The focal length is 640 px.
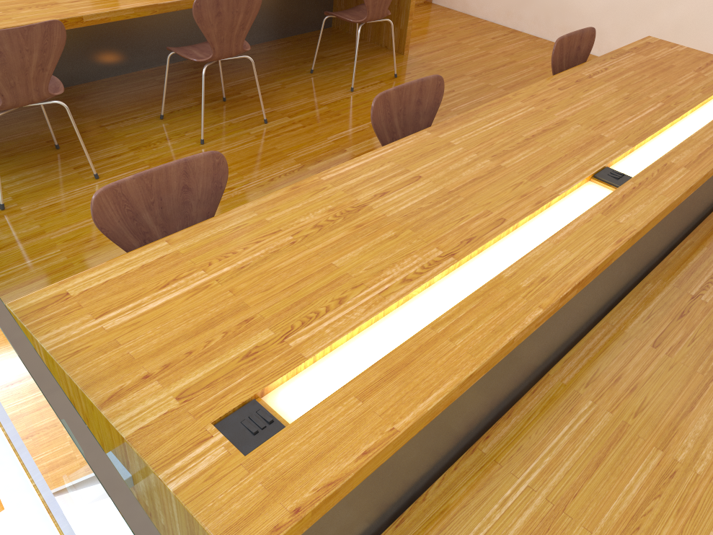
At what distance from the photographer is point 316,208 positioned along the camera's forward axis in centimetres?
167

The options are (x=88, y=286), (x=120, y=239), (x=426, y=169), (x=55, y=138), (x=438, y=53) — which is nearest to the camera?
(x=88, y=286)

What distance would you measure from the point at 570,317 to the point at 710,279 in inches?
30.0

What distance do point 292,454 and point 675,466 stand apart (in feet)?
3.18

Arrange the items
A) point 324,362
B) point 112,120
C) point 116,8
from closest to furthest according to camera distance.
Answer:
point 324,362 < point 116,8 < point 112,120

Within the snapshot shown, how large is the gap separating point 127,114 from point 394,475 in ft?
9.15

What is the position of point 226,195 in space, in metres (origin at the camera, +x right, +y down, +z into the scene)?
(-0.57, -0.32, 2.83)

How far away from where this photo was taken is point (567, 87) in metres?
2.54

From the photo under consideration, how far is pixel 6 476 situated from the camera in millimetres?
1952

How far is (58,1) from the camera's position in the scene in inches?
113

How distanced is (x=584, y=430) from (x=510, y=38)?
4.16 metres

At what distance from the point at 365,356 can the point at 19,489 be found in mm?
1313

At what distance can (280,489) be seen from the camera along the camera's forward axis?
101 centimetres

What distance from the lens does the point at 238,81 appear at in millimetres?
3878

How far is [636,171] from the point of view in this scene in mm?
2049

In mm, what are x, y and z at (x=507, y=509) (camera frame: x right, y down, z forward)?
(323, 517, 1365)

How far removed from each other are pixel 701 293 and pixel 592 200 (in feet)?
1.72

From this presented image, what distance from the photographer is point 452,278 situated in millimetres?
1516

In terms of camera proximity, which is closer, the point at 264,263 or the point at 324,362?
the point at 324,362

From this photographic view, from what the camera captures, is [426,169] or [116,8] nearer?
[426,169]

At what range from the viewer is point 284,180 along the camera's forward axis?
297cm

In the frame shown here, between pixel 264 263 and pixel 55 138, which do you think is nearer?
pixel 264 263

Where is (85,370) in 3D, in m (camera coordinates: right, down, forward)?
(-0.49, 0.19, 1.17)
